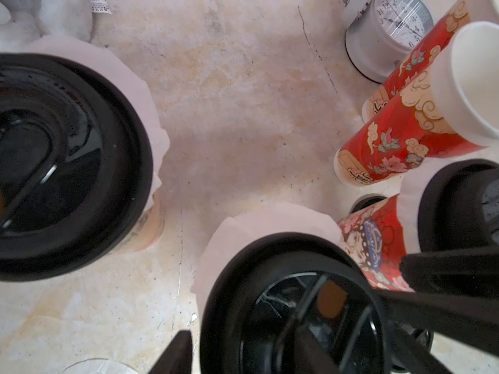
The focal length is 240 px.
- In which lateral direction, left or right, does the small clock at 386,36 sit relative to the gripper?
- right
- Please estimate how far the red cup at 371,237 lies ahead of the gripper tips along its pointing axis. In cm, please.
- 9.0 cm
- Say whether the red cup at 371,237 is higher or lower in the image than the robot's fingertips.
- higher
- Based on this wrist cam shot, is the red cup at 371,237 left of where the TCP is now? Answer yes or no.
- no
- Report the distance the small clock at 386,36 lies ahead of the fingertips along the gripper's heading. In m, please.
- 0.327 m
